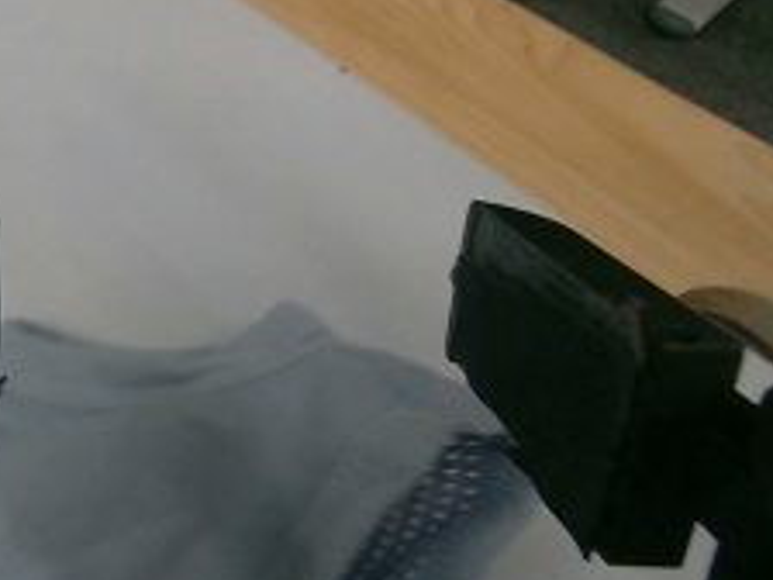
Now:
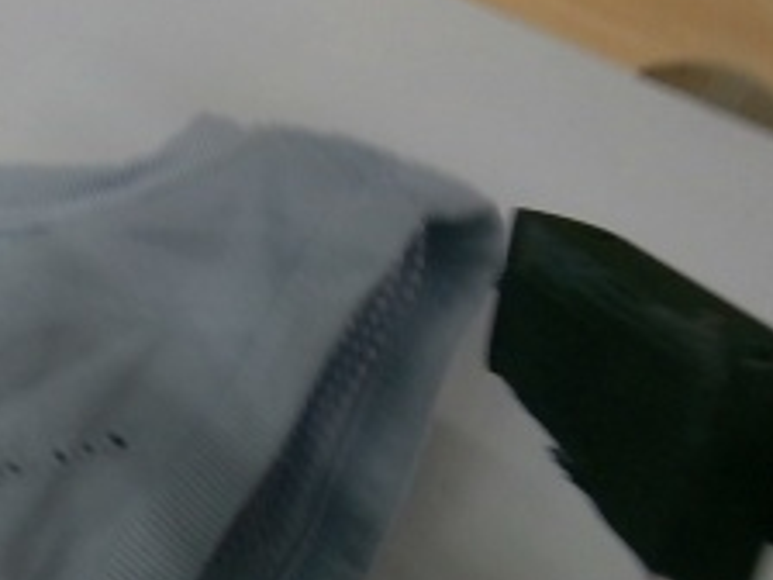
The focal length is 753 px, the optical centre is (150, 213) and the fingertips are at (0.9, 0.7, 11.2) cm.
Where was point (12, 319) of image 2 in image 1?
[63, 488]
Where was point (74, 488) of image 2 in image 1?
out of view
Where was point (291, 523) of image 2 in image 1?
out of view
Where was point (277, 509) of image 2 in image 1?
out of view
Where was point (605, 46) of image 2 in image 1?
[661, 261]
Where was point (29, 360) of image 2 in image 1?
[76, 528]
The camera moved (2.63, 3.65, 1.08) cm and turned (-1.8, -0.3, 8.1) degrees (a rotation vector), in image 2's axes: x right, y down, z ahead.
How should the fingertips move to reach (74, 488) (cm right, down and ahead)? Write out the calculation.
Same point in image 1: out of view, so can't triangulate
Depth by eye ≈ 12.3 cm
Right of the camera = (x - centre x) * depth / focal length = (74 - 150) * 12.3 / 753 = -1.2 cm
Down from the camera = (y - centre y) * depth / focal length = (488 - 213) * 12.3 / 753 = 4.5 cm
From the fingertips = (right, down, depth) - fingertips = (-1.2, 4.5, 12.3) - (0.9, 0.7, 11.2) = (-2.1, 3.8, 1.1) cm
Would closing now pinch that exact spot? no
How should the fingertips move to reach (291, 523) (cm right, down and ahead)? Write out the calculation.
Same point in image 1: out of view, so can't triangulate
Depth by eye ≈ 12.4 cm
Right of the camera = (x - centre x) * depth / focal length = (291 - 150) * 12.4 / 753 = 2.3 cm
Down from the camera = (y - centre y) * depth / focal length = (523 - 213) * 12.4 / 753 = 5.1 cm
From the fingertips = (right, down, depth) - fingertips = (2.3, 5.1, 12.4) - (0.9, 0.7, 11.2) = (1.4, 4.4, 1.2) cm
Would closing now pinch that exact spot? no
